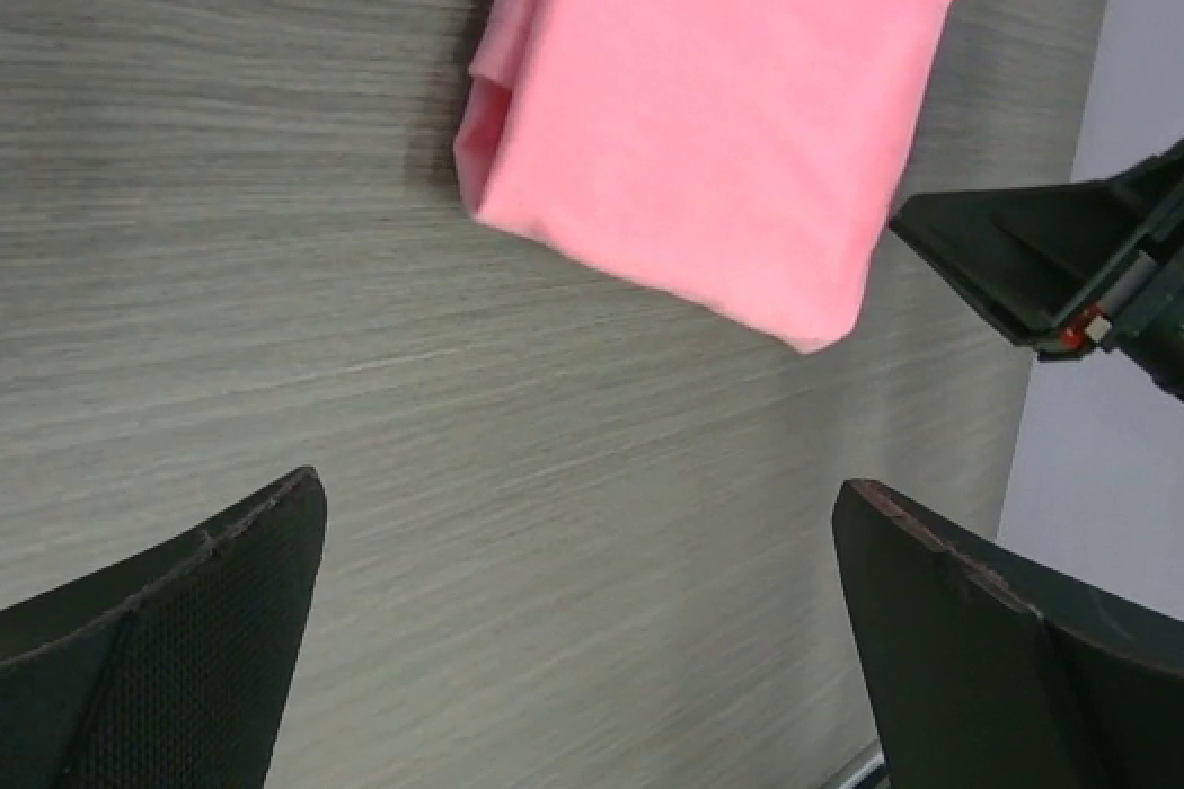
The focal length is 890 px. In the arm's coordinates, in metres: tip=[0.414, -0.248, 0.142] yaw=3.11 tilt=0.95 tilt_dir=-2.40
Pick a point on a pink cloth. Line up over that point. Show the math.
Pink cloth: at (702, 66)
Going straight down, the gripper lands at: (253, 359)
Error right in the image ≈ 0.153 m
Error up in the image ≈ 0.080 m
Image right, in the arm's axes = (cos(yaw), sin(yaw)) = (cos(3.11), sin(3.11)) = (-1.000, 0.032)
Image up, in the arm's axes = (-sin(yaw), cos(yaw)) = (-0.032, -1.000)
Move = error right * image right + error up * image up = 0.153 * (-1.000, 0.032) + 0.080 * (-0.032, -1.000) = (-0.156, -0.075) m
Target = tip + move = (0.414, -0.248) + (-0.156, -0.075) = (0.258, -0.323) m
Distance to move = sqrt((-0.156)^2 + (-0.075)^2) = 0.173 m
Lined up to begin with (within 0.02 m)? 0.173 >= 0.02, so no
